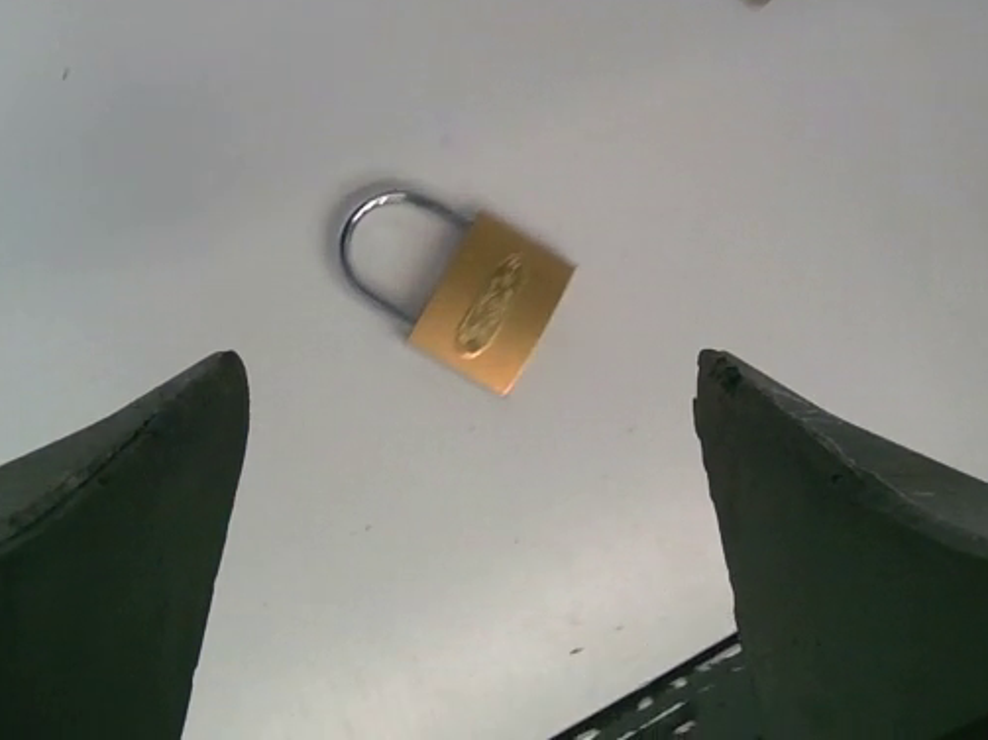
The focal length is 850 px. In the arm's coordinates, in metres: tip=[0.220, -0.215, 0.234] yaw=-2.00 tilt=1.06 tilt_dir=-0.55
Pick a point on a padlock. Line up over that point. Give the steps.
Padlock: pixel (488, 303)
Going straight down, the gripper lands at: (372, 396)
Gap right in the picture ≈ 0.047 m
Gap up in the picture ≈ 0.039 m
Picture right, in the arm's axes = (cos(yaw), sin(yaw)) = (cos(-2.00), sin(-2.00)) = (-0.416, -0.909)
Picture up, in the arm's axes = (-sin(yaw), cos(yaw)) = (0.909, -0.416)
Move = gap right * picture right + gap up * picture up = 0.047 * (-0.416, -0.909) + 0.039 * (0.909, -0.416) = (0.016, -0.059) m
Goal = tip + move = (0.220, -0.215) + (0.016, -0.059) = (0.236, -0.274) m
Length of the move = sqrt(0.016^2 + (-0.059)^2) = 0.061 m
Already lined up (within 0.02 m)? 0.061 >= 0.02, so no
